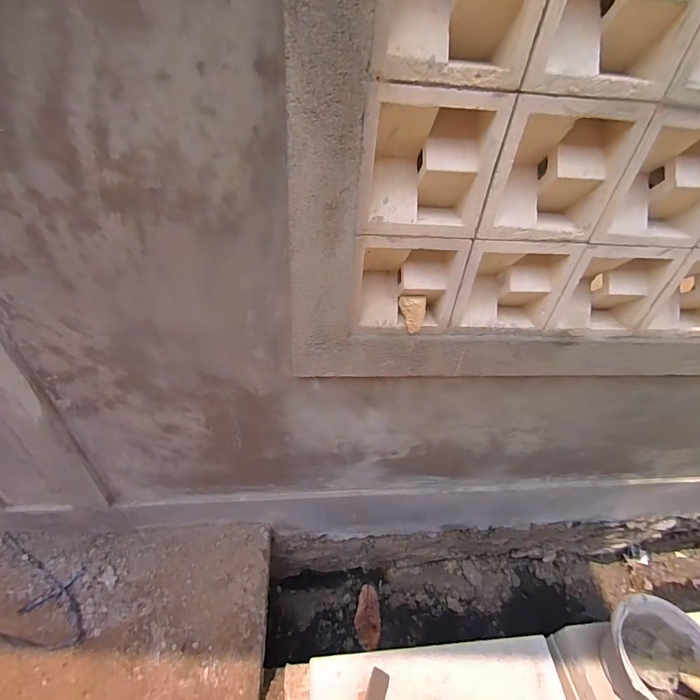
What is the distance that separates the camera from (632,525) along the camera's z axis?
129.0 cm

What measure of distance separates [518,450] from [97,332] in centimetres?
100.3

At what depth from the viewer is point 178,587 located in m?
0.998

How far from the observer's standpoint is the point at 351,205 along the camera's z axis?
0.559m

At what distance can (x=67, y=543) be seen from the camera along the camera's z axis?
3.314 ft

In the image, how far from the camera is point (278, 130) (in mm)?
494

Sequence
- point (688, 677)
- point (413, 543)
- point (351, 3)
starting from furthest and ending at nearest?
1. point (413, 543)
2. point (688, 677)
3. point (351, 3)

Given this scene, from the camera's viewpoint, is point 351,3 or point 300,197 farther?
point 300,197

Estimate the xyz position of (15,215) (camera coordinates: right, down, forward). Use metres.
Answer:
(-0.465, -0.187, 0.528)

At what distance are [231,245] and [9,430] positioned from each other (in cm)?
67.4

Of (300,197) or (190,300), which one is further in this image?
(190,300)

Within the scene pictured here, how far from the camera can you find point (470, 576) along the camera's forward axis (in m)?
1.430

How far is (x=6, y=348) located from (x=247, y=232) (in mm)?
477

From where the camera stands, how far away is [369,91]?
483 mm

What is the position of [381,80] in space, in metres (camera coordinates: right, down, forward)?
(0.039, -0.337, 0.474)

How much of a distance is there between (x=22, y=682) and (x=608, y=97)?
4.976 feet

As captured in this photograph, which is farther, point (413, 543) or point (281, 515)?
point (413, 543)

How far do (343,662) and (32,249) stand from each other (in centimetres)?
100.2

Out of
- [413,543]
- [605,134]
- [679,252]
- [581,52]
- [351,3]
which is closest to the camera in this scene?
[351,3]

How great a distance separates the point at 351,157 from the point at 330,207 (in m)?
0.074

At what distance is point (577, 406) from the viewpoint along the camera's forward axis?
36.14 inches

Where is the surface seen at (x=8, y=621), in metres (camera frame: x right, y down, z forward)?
(-0.798, 0.633, 0.886)

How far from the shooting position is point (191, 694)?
88.2cm
